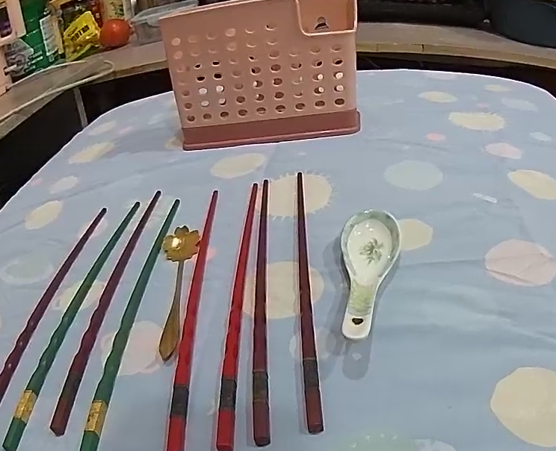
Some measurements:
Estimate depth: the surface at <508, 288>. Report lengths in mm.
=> 246 mm
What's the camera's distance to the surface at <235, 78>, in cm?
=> 43.8 cm
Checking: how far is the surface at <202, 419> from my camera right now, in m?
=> 0.209 m
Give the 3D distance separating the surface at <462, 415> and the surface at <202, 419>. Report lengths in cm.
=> 12.5 cm
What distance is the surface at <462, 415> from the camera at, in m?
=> 0.185 m
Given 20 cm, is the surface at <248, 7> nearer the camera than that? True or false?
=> false
